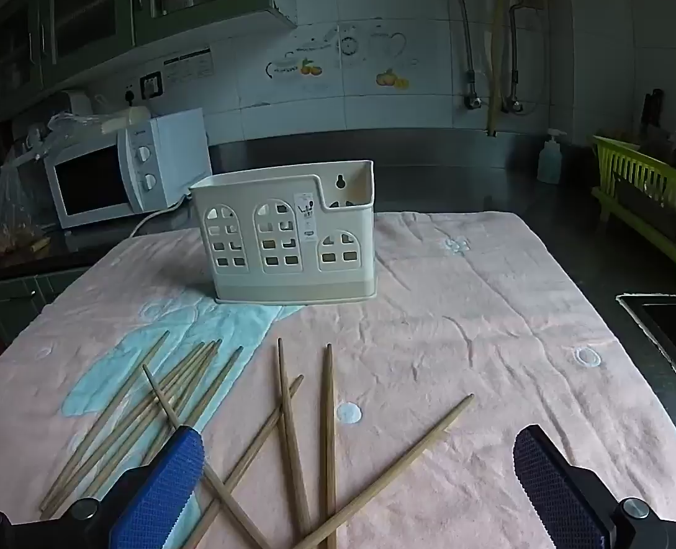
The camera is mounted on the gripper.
Q1. Who's closer to the camera, the chopsticks at (x=295, y=471) or the spot at (x=582, y=58)?
A: the chopsticks at (x=295, y=471)
B: the spot at (x=582, y=58)
A1. A

Q2. Which would the camera see as farther away: the spot at (x=185, y=94) or the spot at (x=210, y=224)?
A: the spot at (x=210, y=224)
B: the spot at (x=185, y=94)
A2. B

Q3. How far off is the spot at (x=183, y=158) from the chopsticks at (x=295, y=471)?
A: 158.6 centimetres
B: 34.8 centimetres
C: 95.7 centimetres
D: 57.7 centimetres
A3. C

Q4. how far between the spot at (x=582, y=58) and the spot at (x=144, y=547)
A: 75.4 centimetres
B: 45.6 centimetres
C: 124.6 centimetres
A4. C

Q5. Measure the straight-line distance from the spot at (x=476, y=141) to the spot at (x=210, y=224).
A: 342.7 centimetres
B: 96.8 centimetres
C: 182.1 centimetres
A5. B

Q6. If I'm looking through this camera, how far away is the spot at (x=105, y=219)?
A: 138.5 centimetres
B: 93.9 centimetres
A6. B

Q7. How far does the camera sit from the spot at (x=476, y=141)?
A: 109.7 centimetres
B: 51.3 centimetres
C: 11.2 centimetres
D: 24.0 centimetres
A7. A

